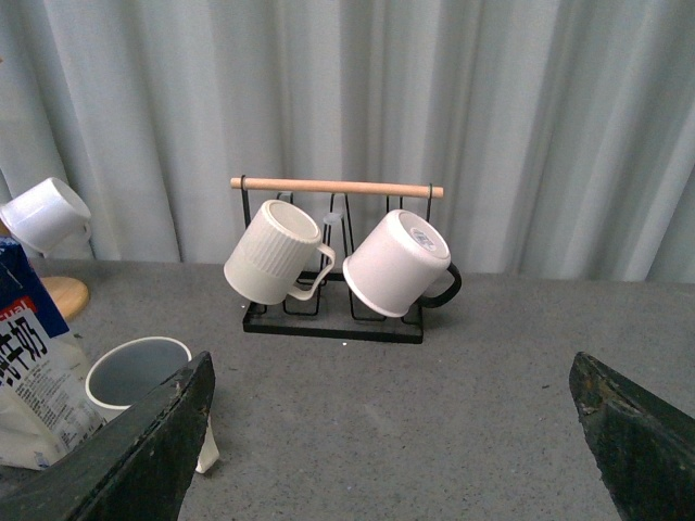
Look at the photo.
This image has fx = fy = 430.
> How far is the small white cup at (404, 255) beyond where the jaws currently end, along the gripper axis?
31.3 cm
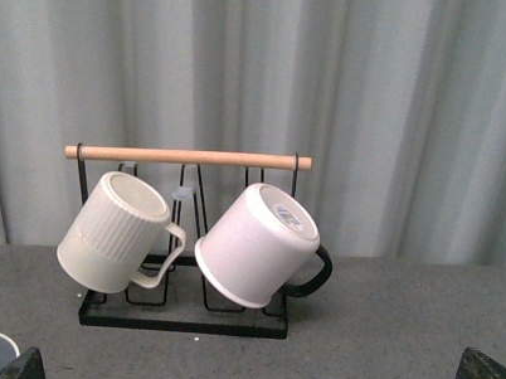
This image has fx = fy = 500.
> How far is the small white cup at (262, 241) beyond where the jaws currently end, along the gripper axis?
31.3 cm
